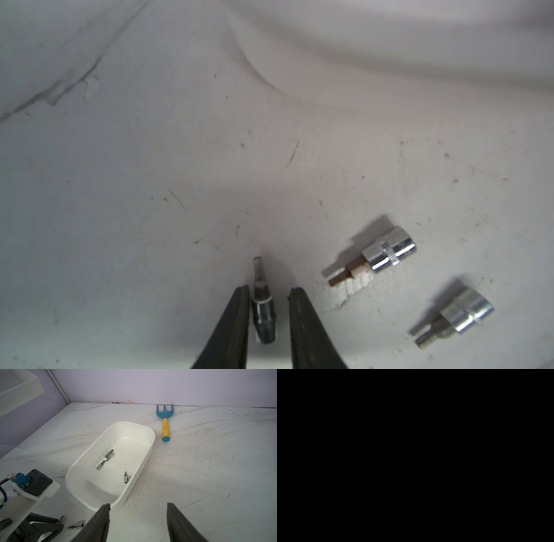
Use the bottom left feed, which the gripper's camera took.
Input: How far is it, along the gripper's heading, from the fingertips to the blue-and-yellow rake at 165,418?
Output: 0.337 m
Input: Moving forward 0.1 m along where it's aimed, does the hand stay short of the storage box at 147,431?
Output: yes
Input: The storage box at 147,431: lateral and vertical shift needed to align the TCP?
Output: right: 0.031 m / up: 0.009 m
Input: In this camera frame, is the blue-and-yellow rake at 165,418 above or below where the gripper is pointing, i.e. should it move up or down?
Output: up
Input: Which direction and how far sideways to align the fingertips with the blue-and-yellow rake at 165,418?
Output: right: 0.107 m
